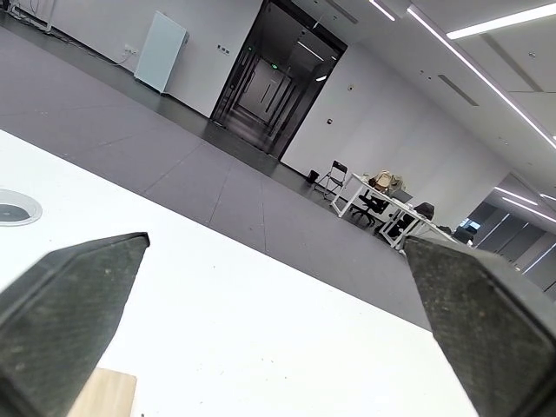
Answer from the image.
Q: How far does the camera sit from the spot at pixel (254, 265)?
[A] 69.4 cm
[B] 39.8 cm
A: [B]
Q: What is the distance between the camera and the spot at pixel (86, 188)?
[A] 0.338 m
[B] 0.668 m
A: [A]
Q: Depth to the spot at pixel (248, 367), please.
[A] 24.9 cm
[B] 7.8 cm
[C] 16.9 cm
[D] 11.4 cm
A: [A]
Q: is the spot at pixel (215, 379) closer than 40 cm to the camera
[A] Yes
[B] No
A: [A]
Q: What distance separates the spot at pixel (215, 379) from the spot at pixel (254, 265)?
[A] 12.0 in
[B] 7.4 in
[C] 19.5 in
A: [B]
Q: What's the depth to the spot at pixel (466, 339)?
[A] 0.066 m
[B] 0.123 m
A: [A]
